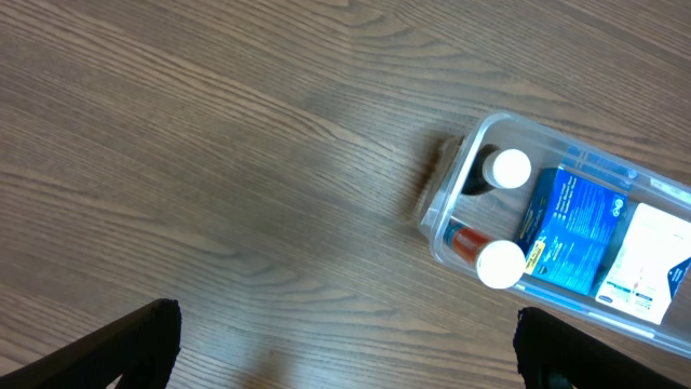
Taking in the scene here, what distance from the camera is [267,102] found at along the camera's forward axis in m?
0.358

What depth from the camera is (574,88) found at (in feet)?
1.242

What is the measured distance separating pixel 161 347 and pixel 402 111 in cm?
32.5

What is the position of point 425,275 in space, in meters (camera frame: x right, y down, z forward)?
(0.086, 0.087, 0.383)

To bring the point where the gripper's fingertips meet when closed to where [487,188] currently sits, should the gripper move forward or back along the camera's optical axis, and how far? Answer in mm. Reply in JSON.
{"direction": "forward", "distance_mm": 205}

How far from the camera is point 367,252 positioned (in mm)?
377

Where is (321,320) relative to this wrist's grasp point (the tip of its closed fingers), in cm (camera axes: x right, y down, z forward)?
(-2.7, 10.1, 28.4)

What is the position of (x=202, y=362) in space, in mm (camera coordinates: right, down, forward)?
(-155, 180, 374)

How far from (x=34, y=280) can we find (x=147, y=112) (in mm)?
208

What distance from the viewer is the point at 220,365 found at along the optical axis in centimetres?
37.6

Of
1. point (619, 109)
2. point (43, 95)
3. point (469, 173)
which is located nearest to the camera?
point (469, 173)

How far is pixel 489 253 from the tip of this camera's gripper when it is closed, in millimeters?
174

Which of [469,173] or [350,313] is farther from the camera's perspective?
[350,313]

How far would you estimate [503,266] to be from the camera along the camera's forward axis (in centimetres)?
24.0

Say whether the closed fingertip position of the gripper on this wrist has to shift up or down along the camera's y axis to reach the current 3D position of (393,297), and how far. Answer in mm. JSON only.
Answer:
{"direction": "down", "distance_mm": 78}

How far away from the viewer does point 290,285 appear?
37.4 centimetres

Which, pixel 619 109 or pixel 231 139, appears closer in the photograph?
pixel 231 139

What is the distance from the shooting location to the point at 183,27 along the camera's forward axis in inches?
13.67

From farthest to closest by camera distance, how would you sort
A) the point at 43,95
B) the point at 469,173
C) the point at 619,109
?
the point at 619,109, the point at 43,95, the point at 469,173

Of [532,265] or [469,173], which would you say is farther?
[532,265]

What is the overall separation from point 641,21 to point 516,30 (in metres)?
0.141

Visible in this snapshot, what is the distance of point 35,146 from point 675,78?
26.81 inches

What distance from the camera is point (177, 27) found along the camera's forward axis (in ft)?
1.138

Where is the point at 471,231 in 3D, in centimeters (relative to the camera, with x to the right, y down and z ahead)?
(10.2, 3.0, 28.8)

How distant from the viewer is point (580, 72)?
378 millimetres

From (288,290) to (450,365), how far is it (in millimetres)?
202

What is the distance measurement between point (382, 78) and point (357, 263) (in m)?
0.196
